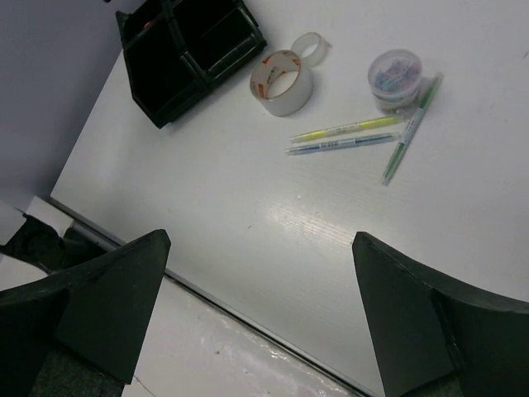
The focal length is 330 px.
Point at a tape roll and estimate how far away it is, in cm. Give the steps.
Pixel: (285, 61)
Opposite edges: (274, 52), (312, 92)
Size in pixels = sqrt((312 - 274)**2 + (92 - 52)**2) = 55 px
True size ~ 8.4 cm
Depth = focal length * true size / size in pixels = 330 * 8.4 / 55 = 50.4 cm
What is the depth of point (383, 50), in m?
0.439
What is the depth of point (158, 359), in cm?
45.9
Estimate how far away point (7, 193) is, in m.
0.714
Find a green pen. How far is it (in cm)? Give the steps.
Pixel: (407, 136)
Opposite edges: (382, 184), (440, 73)
Size in pixels = sqrt((440 - 382)**2 + (184 - 73)**2) = 125 px
True size ~ 15.4 cm
Depth = focal length * true size / size in pixels = 330 * 15.4 / 125 = 40.7 cm
